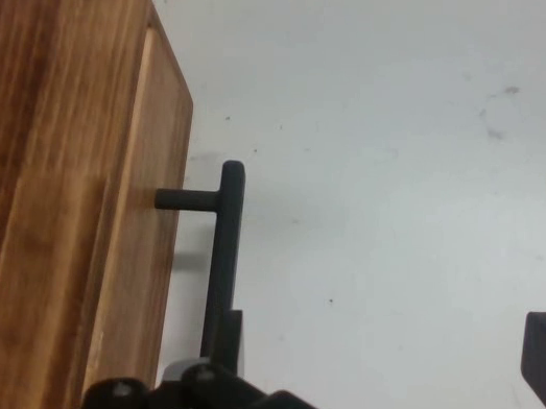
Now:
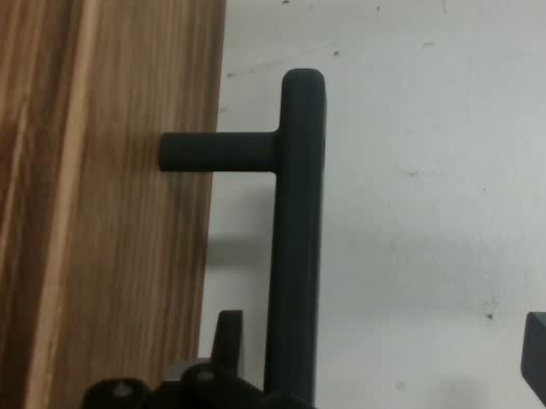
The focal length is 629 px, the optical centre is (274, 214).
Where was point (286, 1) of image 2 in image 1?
[228, 118]
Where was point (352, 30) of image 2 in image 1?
[265, 138]
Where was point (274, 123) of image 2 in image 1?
[216, 187]
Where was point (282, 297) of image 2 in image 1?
[216, 273]
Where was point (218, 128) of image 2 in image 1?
[184, 187]
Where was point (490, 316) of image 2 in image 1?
[331, 300]
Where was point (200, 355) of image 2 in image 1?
[165, 320]
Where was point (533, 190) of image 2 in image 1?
[359, 233]
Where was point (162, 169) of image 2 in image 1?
[155, 207]
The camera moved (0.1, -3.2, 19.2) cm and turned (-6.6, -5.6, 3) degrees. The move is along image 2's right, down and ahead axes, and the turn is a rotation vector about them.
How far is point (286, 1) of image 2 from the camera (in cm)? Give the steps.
In image 1: (228, 118)
Lens distortion: small
Corrected for the turn = (228, 118) rotated by (6.6, 5.6, -3) degrees = (282, 44)
Shift in y = 44 - 1 = 43 px
Pixels from centre = 44 - 214 = -170 px
Depth = (focal length * move down - pixels from centre * move ahead) / shift = (629 * (-3.2) - (-170) * 19.2) / 43 = (-2012.8 - (-3264)) / 43 = 1251.2 / 43 = 29.1 cm
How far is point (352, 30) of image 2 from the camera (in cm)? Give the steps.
In image 1: (265, 138)
Lens distortion: small
Corrected for the turn = (265, 138) rotated by (6.6, 5.6, -3) degrees = (321, 62)
Shift in y = 62 - 30 = 32 px
Pixels from centre = 62 - 214 = -152 px
Depth = (focal length * move down - pixels from centre * move ahead) / shift = (629 * (-3.2) - (-152) * 19.2) / 32 = (-2012.8 - (-2918.4)) / 32 = 905.6 / 32 = 28.3 cm
